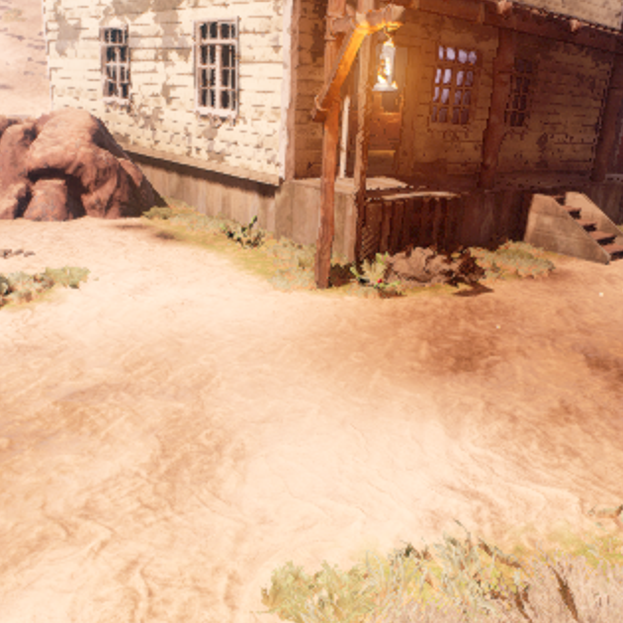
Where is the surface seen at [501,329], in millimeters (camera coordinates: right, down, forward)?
(2136, 218, 6983)

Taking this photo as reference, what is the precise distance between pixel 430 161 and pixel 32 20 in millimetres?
26197

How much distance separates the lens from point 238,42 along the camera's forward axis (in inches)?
418

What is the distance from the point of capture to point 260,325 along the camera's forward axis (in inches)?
264

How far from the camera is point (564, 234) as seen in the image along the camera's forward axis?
10.8 m

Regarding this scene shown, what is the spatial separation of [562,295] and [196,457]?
612cm

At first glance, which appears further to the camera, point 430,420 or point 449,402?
point 449,402

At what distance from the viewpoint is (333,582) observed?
115 inches

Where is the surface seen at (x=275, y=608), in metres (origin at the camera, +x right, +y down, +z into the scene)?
(-0.16, 1.38, 2.86)

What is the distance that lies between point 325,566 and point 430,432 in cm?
182

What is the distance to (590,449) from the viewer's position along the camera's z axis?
14.8 ft

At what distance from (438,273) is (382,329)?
6.01 ft

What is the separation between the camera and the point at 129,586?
9.92ft

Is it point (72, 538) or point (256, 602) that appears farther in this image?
point (72, 538)

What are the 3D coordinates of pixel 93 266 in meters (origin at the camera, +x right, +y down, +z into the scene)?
(-2.85, -0.57, 8.55)

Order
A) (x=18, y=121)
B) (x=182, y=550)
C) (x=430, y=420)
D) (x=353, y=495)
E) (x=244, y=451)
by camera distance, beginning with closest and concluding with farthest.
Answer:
1. (x=182, y=550)
2. (x=353, y=495)
3. (x=244, y=451)
4. (x=430, y=420)
5. (x=18, y=121)

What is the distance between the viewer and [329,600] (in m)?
2.75

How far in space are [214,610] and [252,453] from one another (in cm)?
142

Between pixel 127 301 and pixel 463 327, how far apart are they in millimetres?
3757

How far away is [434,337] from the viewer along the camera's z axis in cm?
662

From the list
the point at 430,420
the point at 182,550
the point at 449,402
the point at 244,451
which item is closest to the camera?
the point at 182,550

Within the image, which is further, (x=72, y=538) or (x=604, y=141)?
(x=604, y=141)

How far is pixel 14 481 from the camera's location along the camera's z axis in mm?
3843
